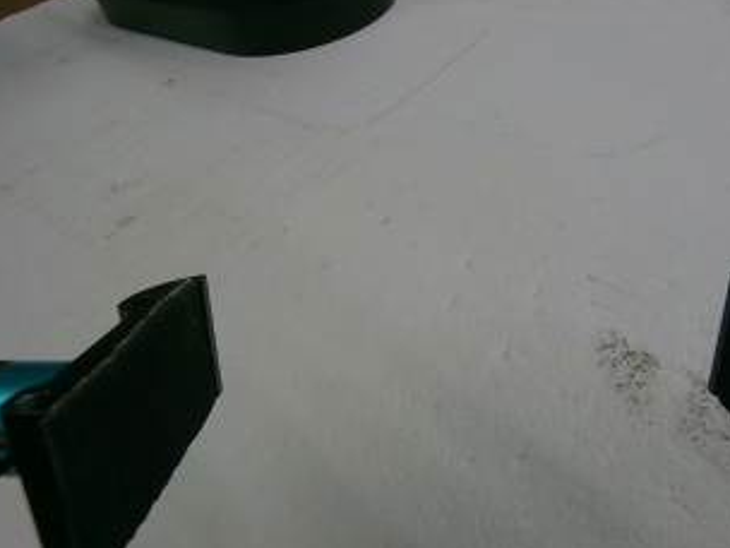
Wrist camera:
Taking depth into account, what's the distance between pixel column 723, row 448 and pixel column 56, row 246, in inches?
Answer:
around 10.8 in
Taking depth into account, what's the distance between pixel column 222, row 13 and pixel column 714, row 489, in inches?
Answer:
around 14.2 in
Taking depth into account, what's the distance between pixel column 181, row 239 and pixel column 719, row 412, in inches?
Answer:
around 8.3 in
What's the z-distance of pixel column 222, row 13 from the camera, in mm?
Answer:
around 343 mm
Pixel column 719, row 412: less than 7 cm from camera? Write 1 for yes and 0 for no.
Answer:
0
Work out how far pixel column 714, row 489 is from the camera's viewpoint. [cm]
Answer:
around 12.3 cm
